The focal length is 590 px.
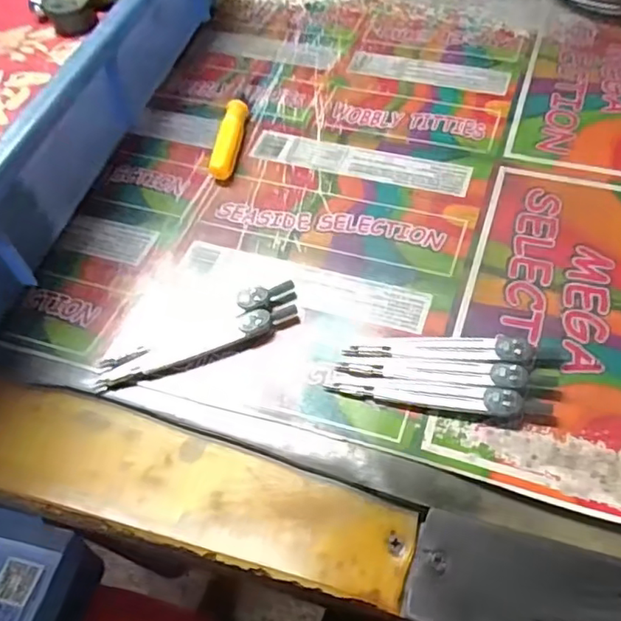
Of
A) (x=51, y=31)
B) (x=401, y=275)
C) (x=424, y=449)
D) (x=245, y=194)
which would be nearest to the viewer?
(x=424, y=449)

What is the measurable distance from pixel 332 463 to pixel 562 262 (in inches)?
7.28

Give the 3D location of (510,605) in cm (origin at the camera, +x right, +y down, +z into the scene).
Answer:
(8.2, 12.1, 22.9)

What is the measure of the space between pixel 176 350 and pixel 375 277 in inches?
4.77

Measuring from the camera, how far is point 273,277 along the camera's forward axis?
358 millimetres

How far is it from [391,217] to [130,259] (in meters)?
0.166

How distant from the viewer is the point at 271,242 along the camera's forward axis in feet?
1.235

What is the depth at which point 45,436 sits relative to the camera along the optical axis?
305 millimetres

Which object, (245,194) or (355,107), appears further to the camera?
(355,107)

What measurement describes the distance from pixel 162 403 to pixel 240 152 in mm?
198

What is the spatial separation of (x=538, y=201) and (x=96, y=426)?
0.294m

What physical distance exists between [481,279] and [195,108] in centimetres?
25.6

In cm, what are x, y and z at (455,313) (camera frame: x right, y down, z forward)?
(8.2, 0.2, 32.9)

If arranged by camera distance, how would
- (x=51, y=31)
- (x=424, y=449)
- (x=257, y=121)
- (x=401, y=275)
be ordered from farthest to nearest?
(x=51, y=31) → (x=257, y=121) → (x=401, y=275) → (x=424, y=449)

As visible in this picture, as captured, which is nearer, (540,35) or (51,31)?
(540,35)

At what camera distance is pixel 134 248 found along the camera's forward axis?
0.382 metres

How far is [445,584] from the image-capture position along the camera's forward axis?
23.7cm

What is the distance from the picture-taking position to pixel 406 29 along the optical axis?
50.7 centimetres

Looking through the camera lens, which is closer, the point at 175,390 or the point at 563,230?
the point at 175,390

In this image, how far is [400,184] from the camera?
399mm

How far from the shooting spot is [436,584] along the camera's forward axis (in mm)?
238

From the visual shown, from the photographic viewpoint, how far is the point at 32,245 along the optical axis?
0.356 m

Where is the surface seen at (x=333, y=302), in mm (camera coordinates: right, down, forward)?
(14, -4, 342)
